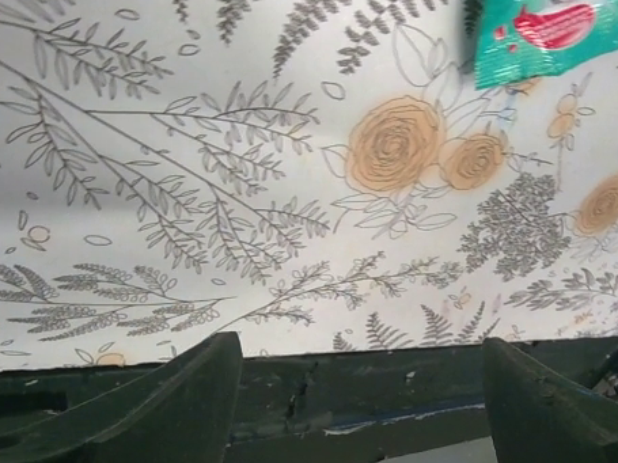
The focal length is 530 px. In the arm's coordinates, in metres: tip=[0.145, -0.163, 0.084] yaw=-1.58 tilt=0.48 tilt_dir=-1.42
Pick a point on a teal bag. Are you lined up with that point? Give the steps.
Teal bag: at (561, 10)
Where the gripper would land: (272, 210)
Offset right in the image ≈ 0.096 m
Offset up in the image ≈ 0.061 m
Image right, in the arm's axes = (cos(yaw), sin(yaw)) = (cos(-1.58), sin(-1.58)) = (-0.009, -1.000)
Image up, in the arm's axes = (-sin(yaw), cos(yaw)) = (1.000, -0.009)
Move = offset right · image right + offset up · image up = 0.096 · (-0.009, -1.000) + 0.061 · (1.000, -0.009) = (0.060, -0.097) m
New position = tip + move = (0.145, -0.163) + (0.060, -0.097) = (0.205, -0.260) m
Distance to move = √(0.060² + (-0.097)²) = 0.114 m
Lined up (within 0.02 m)? 0.114 ≥ 0.02, so no
